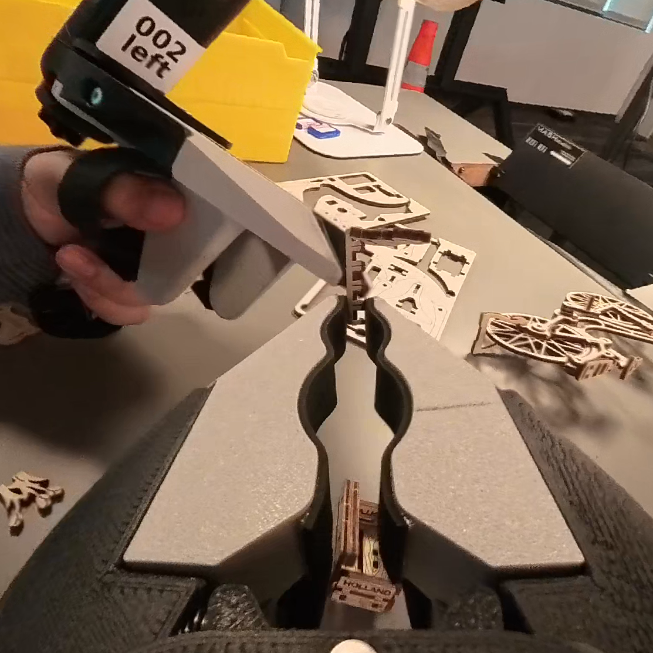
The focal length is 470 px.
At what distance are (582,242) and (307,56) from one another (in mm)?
355

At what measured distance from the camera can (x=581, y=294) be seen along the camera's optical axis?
386mm

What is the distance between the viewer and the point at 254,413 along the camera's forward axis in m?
0.09

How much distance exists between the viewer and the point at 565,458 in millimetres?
77

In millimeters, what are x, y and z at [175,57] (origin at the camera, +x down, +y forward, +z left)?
(-125, 233, 69)

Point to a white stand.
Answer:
[406, 50]

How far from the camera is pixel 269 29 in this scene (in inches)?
18.67

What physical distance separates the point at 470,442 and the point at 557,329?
26.7cm

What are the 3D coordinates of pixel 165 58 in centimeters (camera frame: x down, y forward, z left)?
(-12.4, 23.1, 7.3)

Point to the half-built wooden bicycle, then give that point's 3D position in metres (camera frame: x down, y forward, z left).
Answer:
(575, 341), at (0.010, 0.294, -0.162)

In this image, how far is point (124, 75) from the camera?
18.5 centimetres

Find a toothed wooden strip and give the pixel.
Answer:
[354, 267]

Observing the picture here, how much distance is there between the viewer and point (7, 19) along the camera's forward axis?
0.32 m

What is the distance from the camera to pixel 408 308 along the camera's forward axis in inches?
12.86

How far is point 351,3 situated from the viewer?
2701 mm

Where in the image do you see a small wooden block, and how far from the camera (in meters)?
(361,566), 0.163 meters
